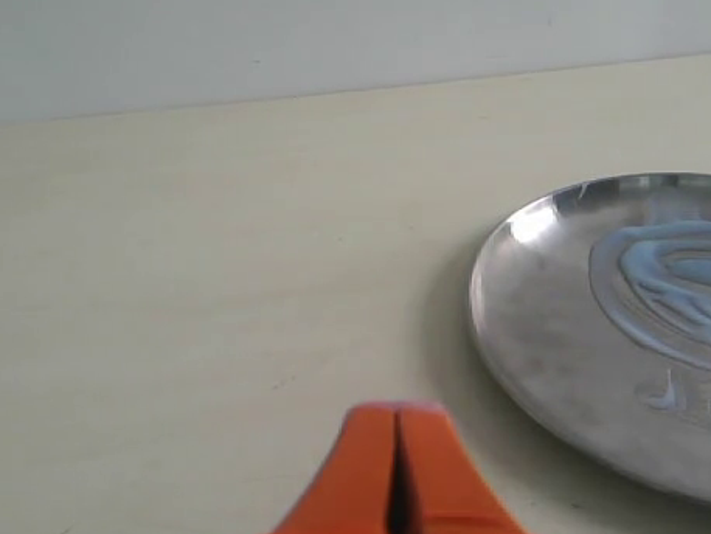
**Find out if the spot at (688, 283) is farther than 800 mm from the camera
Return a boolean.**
False

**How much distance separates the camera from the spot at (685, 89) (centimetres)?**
Roughly 61.1 cm.

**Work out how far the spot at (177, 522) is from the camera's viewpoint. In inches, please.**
12.4 in.

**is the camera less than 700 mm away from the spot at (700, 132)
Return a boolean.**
True

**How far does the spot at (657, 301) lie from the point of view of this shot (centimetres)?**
Maybe 38.9 cm.

